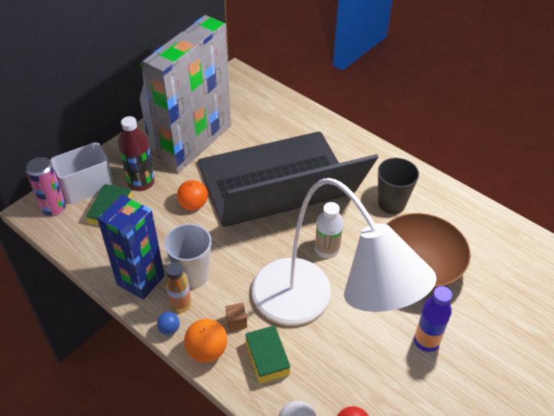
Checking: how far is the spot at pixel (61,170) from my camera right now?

about 1.49 m

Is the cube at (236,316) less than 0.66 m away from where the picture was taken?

no

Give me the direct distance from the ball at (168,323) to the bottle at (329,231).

about 0.36 m

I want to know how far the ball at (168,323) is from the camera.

about 1.23 m

